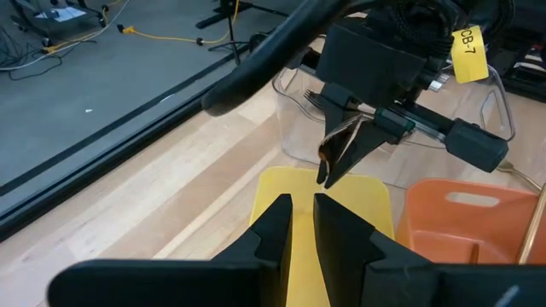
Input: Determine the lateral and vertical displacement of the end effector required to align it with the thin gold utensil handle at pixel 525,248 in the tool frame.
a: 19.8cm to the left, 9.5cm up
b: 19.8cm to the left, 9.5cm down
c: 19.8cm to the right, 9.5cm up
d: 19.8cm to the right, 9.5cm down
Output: d
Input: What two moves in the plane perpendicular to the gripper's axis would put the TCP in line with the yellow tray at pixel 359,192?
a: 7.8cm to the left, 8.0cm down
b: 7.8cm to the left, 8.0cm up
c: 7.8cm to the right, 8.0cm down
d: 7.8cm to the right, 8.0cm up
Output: c
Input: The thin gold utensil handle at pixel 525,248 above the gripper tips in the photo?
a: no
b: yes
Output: a
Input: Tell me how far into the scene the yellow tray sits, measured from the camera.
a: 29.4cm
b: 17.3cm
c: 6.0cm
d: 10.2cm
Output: a
